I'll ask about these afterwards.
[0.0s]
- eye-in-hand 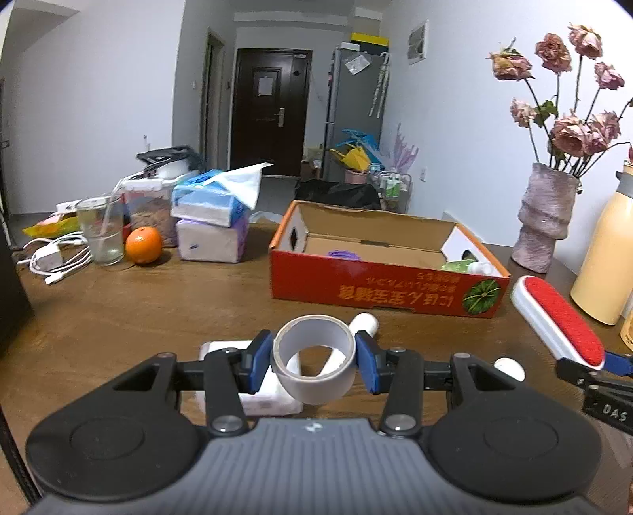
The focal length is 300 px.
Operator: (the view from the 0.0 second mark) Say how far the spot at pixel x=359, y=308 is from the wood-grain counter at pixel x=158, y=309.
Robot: Around 26.0 centimetres.
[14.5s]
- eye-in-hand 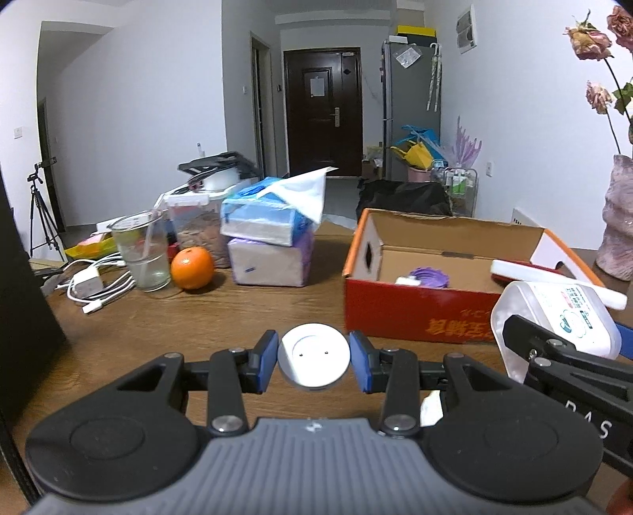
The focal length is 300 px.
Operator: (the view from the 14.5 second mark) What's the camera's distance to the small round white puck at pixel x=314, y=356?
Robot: Around 14.4 centimetres.
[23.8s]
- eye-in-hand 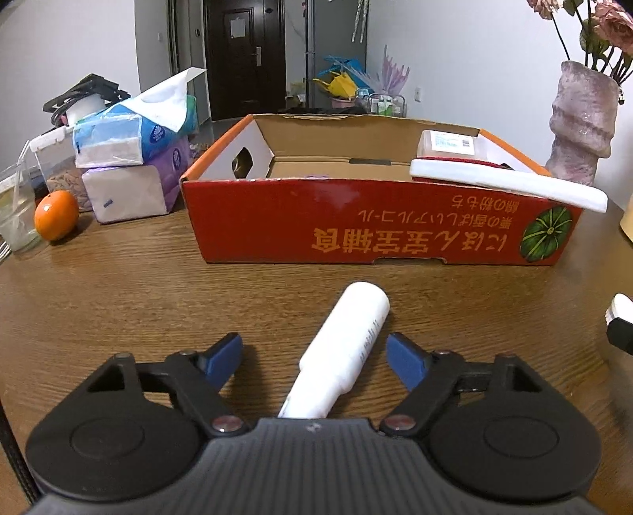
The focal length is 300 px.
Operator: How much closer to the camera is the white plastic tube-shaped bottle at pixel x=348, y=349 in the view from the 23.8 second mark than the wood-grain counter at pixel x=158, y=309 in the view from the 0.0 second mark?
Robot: 20.1 centimetres.
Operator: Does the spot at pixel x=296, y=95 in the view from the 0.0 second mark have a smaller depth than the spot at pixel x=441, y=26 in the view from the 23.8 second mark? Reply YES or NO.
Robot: NO.
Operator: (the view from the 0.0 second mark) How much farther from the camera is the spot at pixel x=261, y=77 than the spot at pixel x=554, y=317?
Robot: Around 368.3 centimetres.
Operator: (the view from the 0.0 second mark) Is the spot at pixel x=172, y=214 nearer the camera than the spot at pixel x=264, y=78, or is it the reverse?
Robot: The spot at pixel x=172, y=214.
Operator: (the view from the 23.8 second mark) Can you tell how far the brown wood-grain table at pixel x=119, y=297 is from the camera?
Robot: Around 19.4 centimetres.
